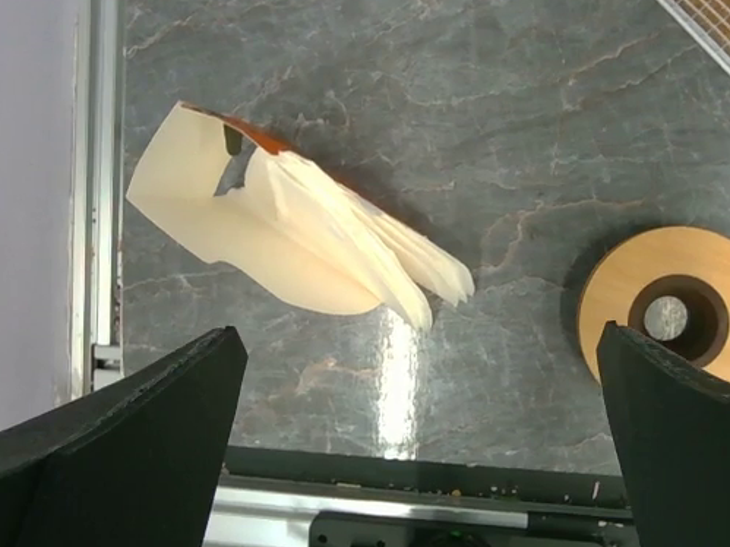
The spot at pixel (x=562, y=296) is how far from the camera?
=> About 40.6 centimeters.
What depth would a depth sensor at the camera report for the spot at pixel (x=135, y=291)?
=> Somewhere near 45.9 centimeters.
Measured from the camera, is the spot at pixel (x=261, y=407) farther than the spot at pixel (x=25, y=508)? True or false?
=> true
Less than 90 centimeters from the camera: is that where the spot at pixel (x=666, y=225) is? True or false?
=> true
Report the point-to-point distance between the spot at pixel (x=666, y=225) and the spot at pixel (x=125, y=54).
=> 38.3 centimeters or so.
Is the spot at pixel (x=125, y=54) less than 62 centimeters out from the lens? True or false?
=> true
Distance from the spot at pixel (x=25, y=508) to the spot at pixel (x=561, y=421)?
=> Approximately 38.6 centimeters.
